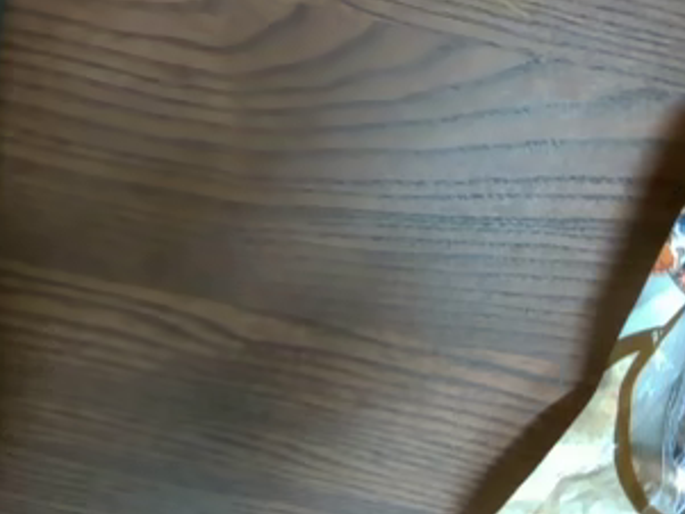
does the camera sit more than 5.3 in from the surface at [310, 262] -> yes
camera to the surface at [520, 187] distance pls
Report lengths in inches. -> 11.8 in
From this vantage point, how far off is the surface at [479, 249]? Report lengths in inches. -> 11.9 in
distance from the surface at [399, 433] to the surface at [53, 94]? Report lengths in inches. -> 7.6 in
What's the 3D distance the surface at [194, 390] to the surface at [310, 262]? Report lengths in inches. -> 2.8 in
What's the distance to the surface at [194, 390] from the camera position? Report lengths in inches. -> 12.1 in
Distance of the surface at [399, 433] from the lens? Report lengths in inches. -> 12.1 in
